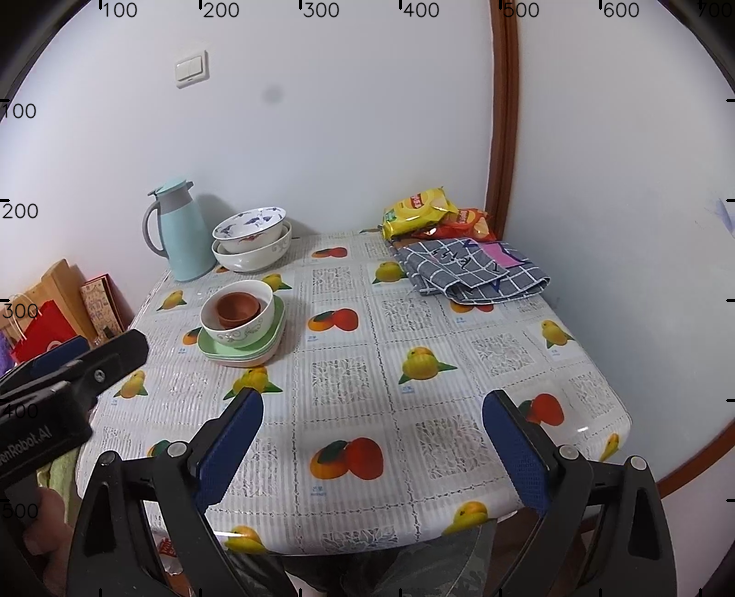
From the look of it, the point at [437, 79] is 53 centimeters from the camera.
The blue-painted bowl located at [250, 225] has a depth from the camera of 65 centimeters.
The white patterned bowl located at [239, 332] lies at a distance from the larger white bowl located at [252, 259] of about 24 centimeters.
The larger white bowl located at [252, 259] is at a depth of 54 centimeters.
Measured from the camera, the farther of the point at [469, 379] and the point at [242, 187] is the point at [242, 187].
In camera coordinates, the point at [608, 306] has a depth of 43 centimeters.
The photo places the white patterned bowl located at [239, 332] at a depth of 36 centimeters.
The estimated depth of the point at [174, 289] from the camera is 56 centimeters.
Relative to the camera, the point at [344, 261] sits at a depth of 61 centimeters.
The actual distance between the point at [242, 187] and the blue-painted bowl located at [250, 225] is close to 11 centimeters.
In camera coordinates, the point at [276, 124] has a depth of 54 centimeters.
